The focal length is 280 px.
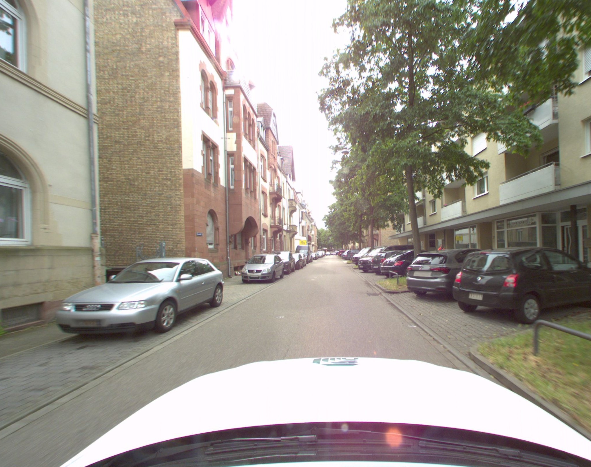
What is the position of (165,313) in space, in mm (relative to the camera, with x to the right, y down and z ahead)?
(-2507, 1559, 5822)

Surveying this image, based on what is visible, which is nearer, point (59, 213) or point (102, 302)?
point (102, 302)

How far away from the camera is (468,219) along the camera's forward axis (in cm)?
1581

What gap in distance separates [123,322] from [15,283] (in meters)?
2.98

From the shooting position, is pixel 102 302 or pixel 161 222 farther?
pixel 161 222

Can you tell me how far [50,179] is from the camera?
24.4ft

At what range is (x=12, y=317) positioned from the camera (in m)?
6.51

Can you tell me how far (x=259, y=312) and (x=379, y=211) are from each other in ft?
63.5

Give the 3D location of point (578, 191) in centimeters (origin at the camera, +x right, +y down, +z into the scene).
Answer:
(944, -142, 832)

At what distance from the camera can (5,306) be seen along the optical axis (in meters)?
6.23

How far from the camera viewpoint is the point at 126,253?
14.5 m

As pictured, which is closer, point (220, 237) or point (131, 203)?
point (131, 203)

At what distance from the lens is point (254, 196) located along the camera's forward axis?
21565mm

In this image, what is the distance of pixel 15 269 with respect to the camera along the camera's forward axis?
647cm

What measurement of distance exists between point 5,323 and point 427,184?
52.6ft

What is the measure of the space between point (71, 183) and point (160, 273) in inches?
122

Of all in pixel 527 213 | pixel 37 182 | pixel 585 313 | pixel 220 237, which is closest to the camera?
pixel 585 313

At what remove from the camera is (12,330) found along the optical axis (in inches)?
246

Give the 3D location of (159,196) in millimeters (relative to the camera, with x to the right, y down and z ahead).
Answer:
(-6329, -1697, 14505)

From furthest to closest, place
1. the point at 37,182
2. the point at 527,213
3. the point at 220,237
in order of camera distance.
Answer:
1. the point at 220,237
2. the point at 527,213
3. the point at 37,182

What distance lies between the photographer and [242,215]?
1819 centimetres

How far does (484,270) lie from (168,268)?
320 inches

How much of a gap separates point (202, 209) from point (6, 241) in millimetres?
8645
